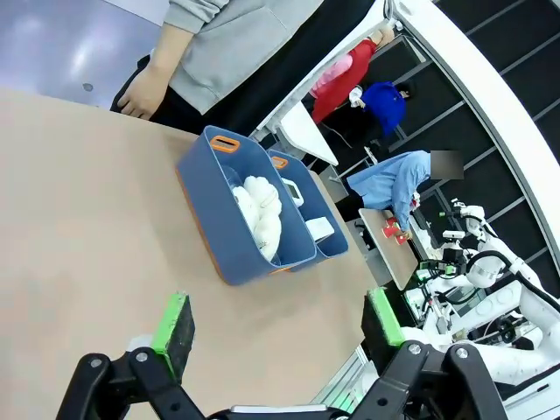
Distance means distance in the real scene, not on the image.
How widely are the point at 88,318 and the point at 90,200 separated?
0.16m

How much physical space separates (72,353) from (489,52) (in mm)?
4985

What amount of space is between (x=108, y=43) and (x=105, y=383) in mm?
2630

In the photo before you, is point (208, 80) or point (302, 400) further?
point (208, 80)

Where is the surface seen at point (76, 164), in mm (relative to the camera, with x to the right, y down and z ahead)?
(-281, -69, 374)

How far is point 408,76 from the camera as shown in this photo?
4.04 meters

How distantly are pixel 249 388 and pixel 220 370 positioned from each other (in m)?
0.06

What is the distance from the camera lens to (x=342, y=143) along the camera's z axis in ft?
10.45

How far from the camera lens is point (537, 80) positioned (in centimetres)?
298.1

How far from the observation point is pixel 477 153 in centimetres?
362.6

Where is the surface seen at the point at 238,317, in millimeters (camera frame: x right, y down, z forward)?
(-66, 164, 488)

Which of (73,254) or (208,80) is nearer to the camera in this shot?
(73,254)

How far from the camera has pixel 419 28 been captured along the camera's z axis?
149.56 inches

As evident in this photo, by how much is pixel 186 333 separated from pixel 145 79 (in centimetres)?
57.4

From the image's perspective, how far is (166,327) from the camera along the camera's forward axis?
0.11 metres

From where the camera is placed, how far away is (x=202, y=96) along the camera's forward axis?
0.69 meters

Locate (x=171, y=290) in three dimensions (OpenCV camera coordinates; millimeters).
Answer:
(-148, 103, 411)

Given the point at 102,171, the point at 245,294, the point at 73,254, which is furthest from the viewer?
the point at 245,294

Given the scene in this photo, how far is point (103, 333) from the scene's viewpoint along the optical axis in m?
0.30

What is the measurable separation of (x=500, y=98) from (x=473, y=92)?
15.22 inches

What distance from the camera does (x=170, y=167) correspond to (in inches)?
21.15

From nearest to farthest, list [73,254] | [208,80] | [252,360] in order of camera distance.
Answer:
[73,254] → [252,360] → [208,80]

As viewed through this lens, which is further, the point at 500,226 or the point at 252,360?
the point at 500,226
